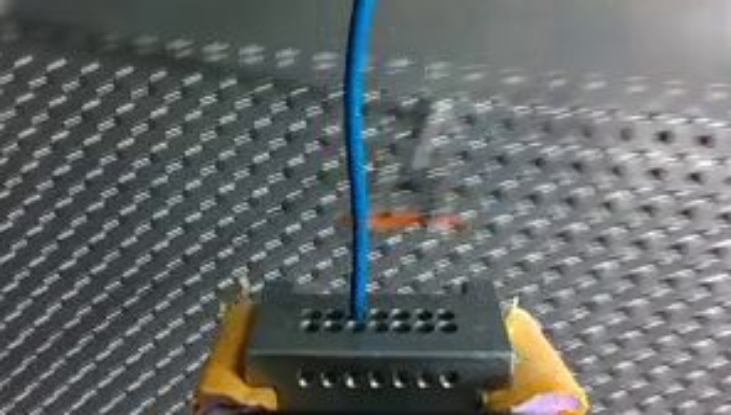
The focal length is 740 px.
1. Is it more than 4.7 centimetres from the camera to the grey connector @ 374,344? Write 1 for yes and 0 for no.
1
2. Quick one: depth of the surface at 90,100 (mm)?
Roughly 423 millimetres.
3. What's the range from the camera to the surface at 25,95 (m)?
Roughly 0.428 metres.
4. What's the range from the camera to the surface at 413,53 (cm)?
Roughly 38.8 centimetres.
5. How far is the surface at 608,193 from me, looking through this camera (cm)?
Roughly 39.7 centimetres.
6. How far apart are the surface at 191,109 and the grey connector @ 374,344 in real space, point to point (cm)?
Roughly 32.7 centimetres.
